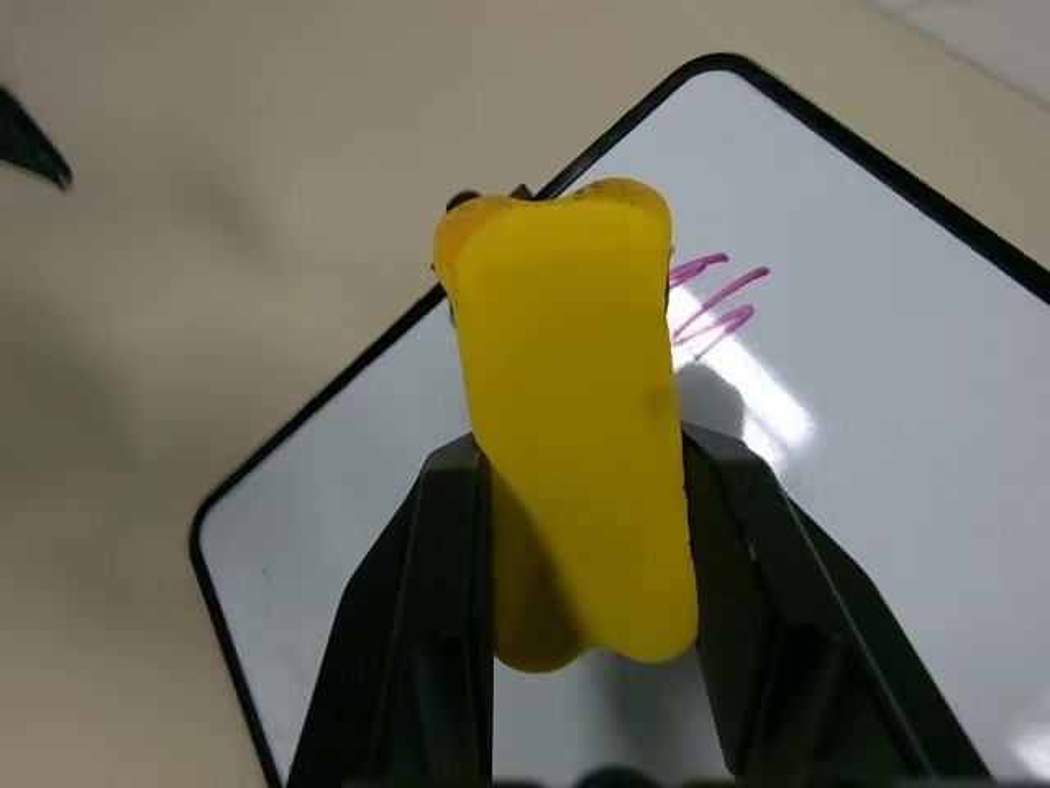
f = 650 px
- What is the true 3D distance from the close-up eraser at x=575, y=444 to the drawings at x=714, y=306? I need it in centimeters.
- roughly 7.5 centimeters
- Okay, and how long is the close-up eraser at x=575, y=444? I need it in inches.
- roughly 2.3 inches
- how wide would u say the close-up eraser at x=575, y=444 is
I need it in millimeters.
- roughly 26 millimeters
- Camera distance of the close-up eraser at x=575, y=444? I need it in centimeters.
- roughly 8.4 centimeters
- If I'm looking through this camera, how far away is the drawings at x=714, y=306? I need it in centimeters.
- roughly 14.4 centimeters
